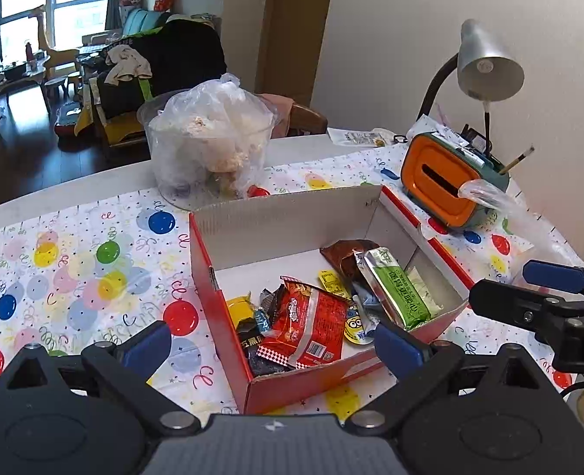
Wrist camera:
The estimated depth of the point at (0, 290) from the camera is 0.32 metres.
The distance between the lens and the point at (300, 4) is 1.90 metres.
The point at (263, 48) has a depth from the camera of 2.02 metres.
